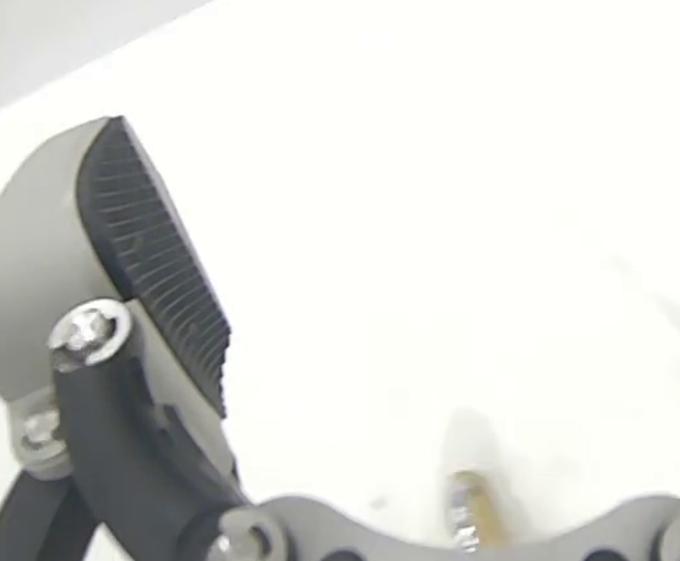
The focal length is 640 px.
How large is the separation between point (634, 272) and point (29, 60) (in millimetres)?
1670

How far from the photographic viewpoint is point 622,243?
0.291 meters

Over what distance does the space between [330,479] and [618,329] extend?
0.476 feet

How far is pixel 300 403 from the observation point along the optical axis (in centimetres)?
32.7

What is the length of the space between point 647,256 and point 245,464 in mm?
210

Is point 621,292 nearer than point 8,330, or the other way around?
point 8,330

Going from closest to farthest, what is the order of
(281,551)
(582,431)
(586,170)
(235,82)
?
(281,551), (582,431), (586,170), (235,82)

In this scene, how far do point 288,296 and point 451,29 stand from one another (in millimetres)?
184

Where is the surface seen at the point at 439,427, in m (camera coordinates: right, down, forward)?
(0.045, 0.066, 0.300)

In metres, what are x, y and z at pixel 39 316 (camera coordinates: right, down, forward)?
(-0.039, 0.004, 0.095)

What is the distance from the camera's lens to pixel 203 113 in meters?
0.410

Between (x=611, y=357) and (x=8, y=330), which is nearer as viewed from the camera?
(x=8, y=330)

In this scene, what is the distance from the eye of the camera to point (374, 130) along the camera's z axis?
362 mm

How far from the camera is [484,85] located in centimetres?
34.6

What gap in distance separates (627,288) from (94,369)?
0.255 m

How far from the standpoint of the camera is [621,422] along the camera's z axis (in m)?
0.271

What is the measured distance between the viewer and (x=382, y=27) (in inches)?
15.23

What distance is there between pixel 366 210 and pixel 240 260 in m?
0.072

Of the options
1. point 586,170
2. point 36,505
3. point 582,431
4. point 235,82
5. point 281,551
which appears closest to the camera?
point 281,551

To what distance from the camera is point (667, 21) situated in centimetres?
31.7

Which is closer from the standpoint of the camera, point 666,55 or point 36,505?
point 36,505

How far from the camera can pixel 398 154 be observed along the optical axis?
13.86 inches

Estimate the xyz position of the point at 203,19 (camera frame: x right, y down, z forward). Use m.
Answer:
(-0.096, -0.178, 0.441)
